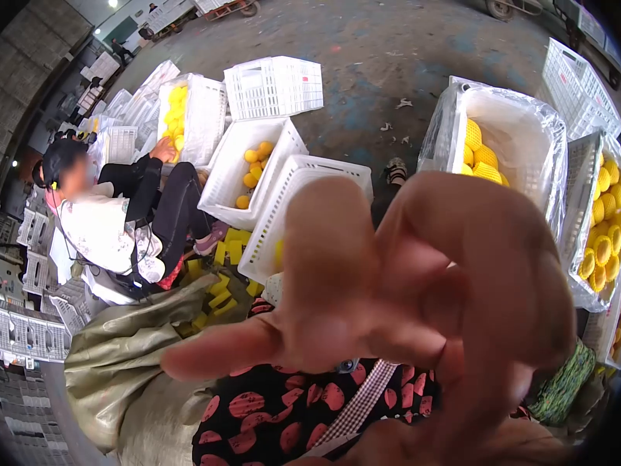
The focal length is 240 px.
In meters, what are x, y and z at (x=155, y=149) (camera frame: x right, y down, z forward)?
(-0.678, -0.364, 0.847)

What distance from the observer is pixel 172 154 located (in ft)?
2.755

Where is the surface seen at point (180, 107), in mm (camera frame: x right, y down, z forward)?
(-595, -584, 877)

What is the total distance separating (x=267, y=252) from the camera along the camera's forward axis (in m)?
0.825

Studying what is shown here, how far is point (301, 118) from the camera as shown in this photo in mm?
1139

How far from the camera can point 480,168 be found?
0.482 metres

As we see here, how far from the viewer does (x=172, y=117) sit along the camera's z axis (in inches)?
36.67

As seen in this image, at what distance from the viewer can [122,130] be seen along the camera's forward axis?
1191 millimetres

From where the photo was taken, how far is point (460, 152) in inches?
17.16

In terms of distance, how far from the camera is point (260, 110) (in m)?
0.872

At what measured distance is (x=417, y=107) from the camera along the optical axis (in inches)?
39.28
